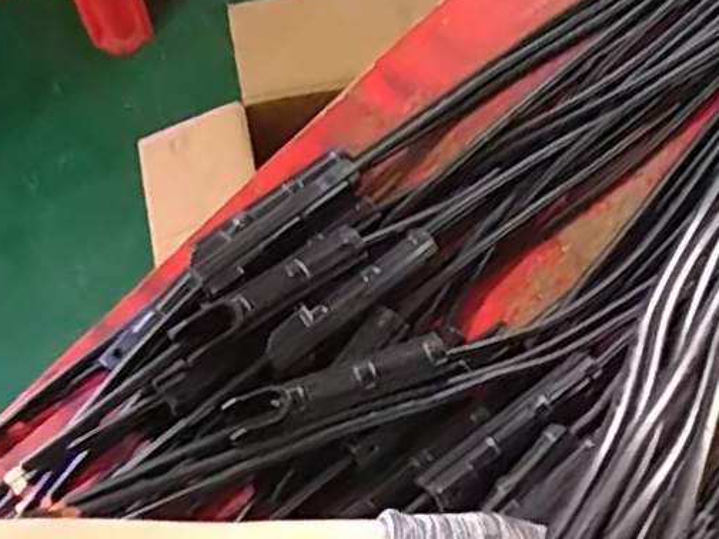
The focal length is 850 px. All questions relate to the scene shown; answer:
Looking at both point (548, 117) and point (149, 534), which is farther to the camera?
point (548, 117)

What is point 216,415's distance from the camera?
0.575m

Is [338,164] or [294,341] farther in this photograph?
[338,164]

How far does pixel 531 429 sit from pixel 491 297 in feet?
0.464

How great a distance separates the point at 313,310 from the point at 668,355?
0.235 m

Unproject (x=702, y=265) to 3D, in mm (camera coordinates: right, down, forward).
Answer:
(232, -2, 577)

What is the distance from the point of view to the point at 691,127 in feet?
2.359

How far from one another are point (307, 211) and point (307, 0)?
0.643 m

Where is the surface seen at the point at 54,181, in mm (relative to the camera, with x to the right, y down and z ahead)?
(-598, -172, 1674)

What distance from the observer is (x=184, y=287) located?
23.90 inches

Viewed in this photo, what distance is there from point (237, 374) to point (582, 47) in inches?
16.37

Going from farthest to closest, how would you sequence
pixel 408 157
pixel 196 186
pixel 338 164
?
1. pixel 196 186
2. pixel 408 157
3. pixel 338 164

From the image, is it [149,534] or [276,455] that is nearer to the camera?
[149,534]

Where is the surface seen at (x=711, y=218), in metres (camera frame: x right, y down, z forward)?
(0.257, -0.037, 0.622)

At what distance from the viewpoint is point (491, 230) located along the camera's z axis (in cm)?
66.4

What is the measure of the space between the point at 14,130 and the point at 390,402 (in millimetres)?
1344

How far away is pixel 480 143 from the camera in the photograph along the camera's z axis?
70.5 centimetres

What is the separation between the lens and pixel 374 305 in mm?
617

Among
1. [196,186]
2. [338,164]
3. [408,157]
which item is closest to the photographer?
[338,164]

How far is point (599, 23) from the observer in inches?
29.53

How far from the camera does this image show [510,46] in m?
0.756

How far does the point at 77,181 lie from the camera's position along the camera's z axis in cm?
168.3

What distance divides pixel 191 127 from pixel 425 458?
728 mm
